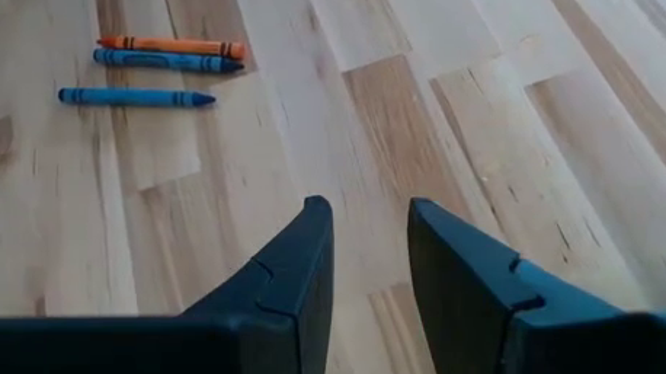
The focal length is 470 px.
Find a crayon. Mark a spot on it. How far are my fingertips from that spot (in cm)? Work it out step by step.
Where the fingertips would meet: pixel (377, 217), depth ≈ 10.9 cm
Crayon: pixel (111, 57), depth ≈ 28.0 cm
Forward = object depth − fingertip depth = 28.0 − 10.9 = 17.1 cm
Right of the fingertips ≈ -14.2 cm
Down from the fingertips ≈ -6.6 cm
Straight-line distance = √(forward² + right² + down²) = √(17.1² + (-14.2)² + (-6.6)²) = 23.2 cm
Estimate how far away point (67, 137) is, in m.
0.265
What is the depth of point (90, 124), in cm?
26.8
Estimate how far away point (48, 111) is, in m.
0.274
